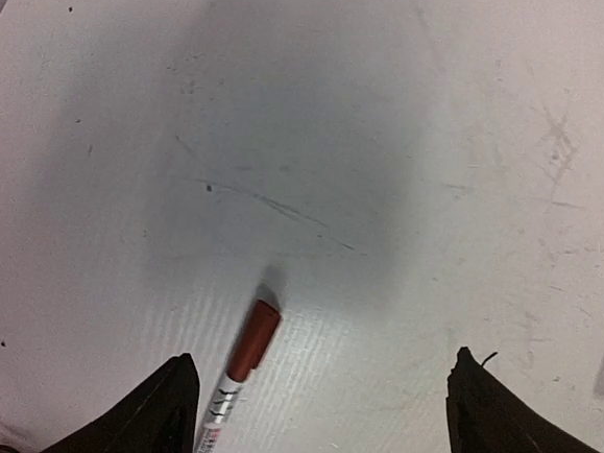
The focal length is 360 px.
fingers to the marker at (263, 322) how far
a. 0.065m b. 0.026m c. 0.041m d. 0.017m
a. 0.065m
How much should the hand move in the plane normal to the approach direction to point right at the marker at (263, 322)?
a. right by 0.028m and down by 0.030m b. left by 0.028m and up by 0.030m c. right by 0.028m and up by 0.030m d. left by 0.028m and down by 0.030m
d. left by 0.028m and down by 0.030m
